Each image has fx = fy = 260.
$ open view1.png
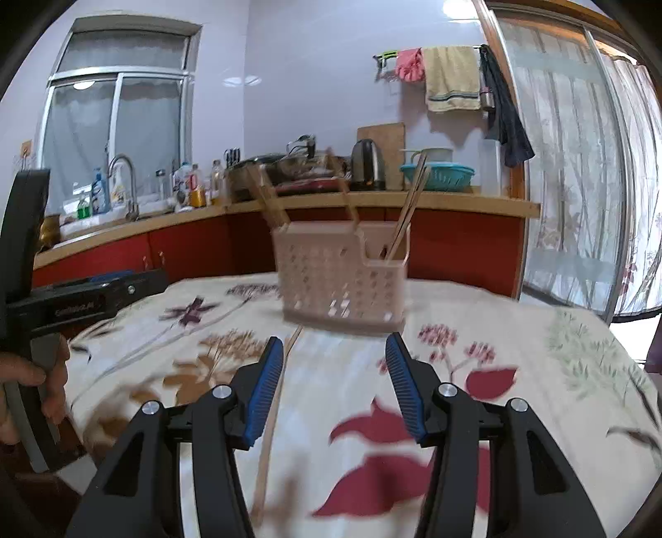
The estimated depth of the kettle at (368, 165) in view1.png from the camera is 910 mm.
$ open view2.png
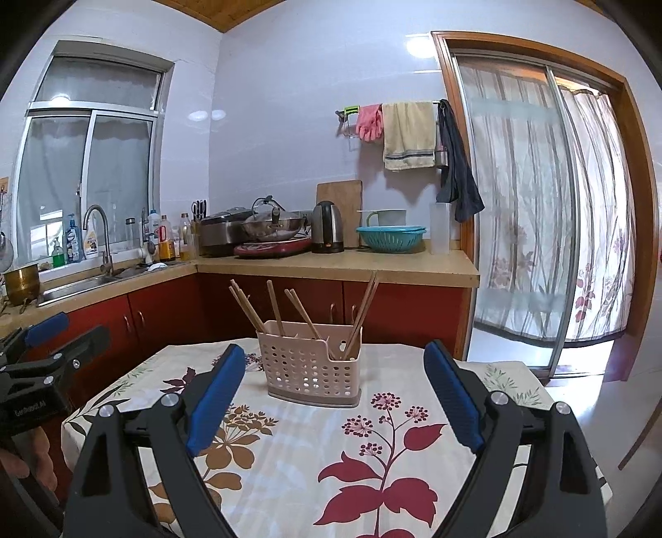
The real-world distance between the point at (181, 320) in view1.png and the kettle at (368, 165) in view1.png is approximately 835 mm.
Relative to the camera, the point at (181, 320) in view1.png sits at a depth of 396 mm.
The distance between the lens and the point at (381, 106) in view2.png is 1015 mm.
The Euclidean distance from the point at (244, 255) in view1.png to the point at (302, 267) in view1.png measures 780 mm.
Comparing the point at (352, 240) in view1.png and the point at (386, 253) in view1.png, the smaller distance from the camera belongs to the point at (352, 240) in view1.png.
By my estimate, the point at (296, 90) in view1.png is 1250 mm from the camera.
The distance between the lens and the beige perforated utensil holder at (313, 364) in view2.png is 414 mm.
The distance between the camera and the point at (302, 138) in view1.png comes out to 937 mm.
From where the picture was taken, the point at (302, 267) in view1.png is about 340 mm away.
